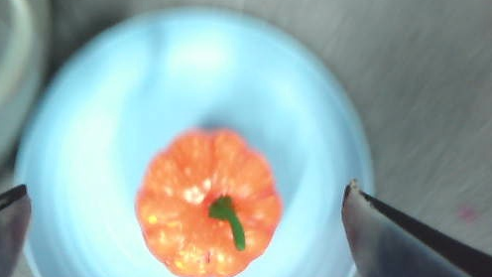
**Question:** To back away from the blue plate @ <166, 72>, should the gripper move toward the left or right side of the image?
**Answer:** right

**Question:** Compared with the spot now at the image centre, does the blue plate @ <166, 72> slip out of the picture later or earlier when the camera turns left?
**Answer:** later

